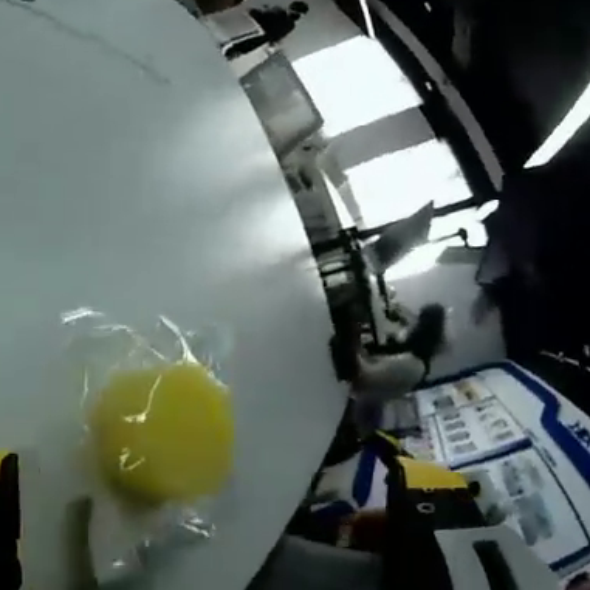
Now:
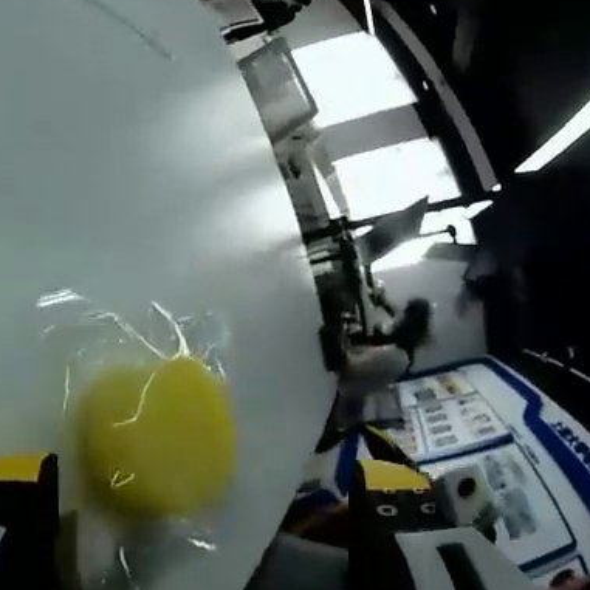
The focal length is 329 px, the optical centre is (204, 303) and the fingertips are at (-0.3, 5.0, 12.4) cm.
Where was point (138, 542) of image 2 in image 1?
[146, 531]
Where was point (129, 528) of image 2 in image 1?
[137, 517]
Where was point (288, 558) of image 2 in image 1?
[297, 559]
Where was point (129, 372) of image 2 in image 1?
[138, 375]
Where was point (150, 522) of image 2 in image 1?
[158, 513]
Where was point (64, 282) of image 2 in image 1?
[76, 298]
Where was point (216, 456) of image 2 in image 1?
[215, 448]
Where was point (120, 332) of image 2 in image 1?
[131, 342]
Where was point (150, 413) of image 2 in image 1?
[156, 409]
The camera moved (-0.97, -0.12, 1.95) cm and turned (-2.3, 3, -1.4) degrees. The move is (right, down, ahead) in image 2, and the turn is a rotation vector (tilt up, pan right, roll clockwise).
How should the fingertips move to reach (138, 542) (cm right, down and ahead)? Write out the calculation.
Match in image 1: (146, 531)
Lens distortion: too large to triangulate
Depth ≈ 13.8 cm
Right of the camera ≈ -3.5 cm
Down from the camera ≈ 12.7 cm
Offset = (right, down, depth) - fingertips = (-3.5, 12.7, 13.8) - (-0.3, 5.0, 12.4) = (-3.2, 7.7, 1.4) cm
Would closing now pinch that exact spot? no
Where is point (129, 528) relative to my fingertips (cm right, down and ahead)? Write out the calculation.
Match in image 1: (137, 517)
Lens distortion: too large to triangulate
Depth ≈ 13.7 cm
Right of the camera ≈ -3.9 cm
Down from the camera ≈ 11.6 cm
Offset = (right, down, depth) - fingertips = (-3.9, 11.6, 13.7) - (-0.3, 5.0, 12.4) = (-3.6, 6.6, 1.3) cm
Would closing now pinch that exact spot? no
